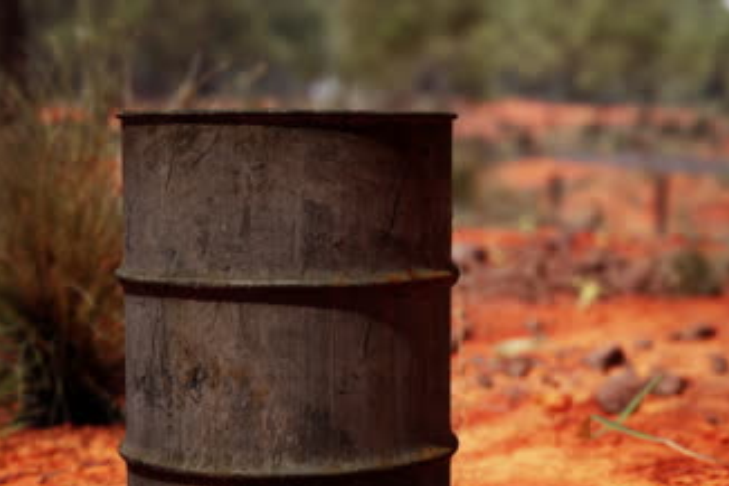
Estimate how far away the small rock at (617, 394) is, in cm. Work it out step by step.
Edge pixels: (635, 371), (600, 409)
Real size: about 24.3 cm
Apparent size = sqrt((635 - 600)^2 + (409 - 371)^2) = 52 px
Focal length: about 1120 px
Depth = focal length * real size / apparent size = 1120 * 24.3 / 52 = 523.4 cm
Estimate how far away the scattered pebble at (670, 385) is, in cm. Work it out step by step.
Edge pixels: (655, 385), (688, 385)
Real size: about 16.1 cm
Apparent size = 688 - 655 = 33 px
Depth = focal length * real size / apparent size = 1120 * 16.1 / 33 = 546.4 cm
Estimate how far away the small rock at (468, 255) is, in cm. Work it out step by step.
Edge pixels: (453, 256), (489, 256)
Real size: about 31.6 cm
Apparent size = 489 - 453 = 36 px
Depth = focal length * real size / apparent size = 1120 * 31.6 / 36 = 983.1 cm
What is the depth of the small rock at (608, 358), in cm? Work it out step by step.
Edge pixels: (586, 363), (624, 350)
Real size: about 21.1 cm
Apparent size = sqrt((624 - 586)^2 + (363 - 350)^2) = 40 px
Depth = focal length * real size / apparent size = 1120 * 21.1 / 40 = 590.8 cm
